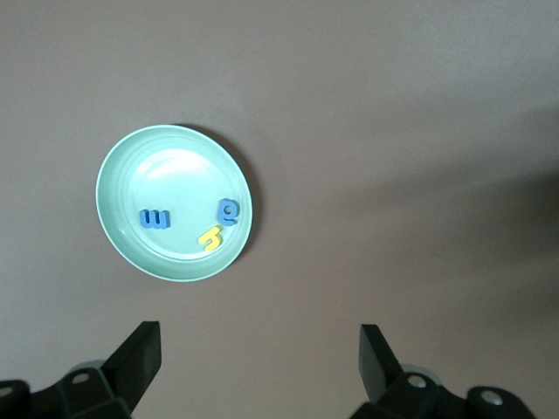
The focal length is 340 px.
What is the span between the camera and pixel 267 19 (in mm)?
370

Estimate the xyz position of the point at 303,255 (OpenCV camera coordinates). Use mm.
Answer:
(28, 55, 441)

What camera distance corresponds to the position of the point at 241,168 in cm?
41.8

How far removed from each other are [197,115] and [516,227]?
407 mm

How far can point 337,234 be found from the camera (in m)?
0.43

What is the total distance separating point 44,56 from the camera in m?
0.41

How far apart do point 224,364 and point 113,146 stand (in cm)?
34.4

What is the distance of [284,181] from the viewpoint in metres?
0.42

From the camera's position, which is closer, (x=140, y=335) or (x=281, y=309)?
(x=140, y=335)

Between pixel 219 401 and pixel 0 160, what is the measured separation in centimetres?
46.5

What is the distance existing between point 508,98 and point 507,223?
0.15 m

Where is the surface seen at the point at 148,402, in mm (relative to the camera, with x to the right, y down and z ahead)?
(-215, 304, 538)

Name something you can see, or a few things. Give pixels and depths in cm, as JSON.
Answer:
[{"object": "green plate", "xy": [119, 167], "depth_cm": 41.9}]

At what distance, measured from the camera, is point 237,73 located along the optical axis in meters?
0.39

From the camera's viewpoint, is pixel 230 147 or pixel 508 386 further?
pixel 508 386

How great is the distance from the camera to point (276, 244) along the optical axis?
44.1cm

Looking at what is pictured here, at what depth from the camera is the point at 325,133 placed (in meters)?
0.40

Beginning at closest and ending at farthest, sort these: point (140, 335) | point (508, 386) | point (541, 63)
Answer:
1. point (140, 335)
2. point (541, 63)
3. point (508, 386)
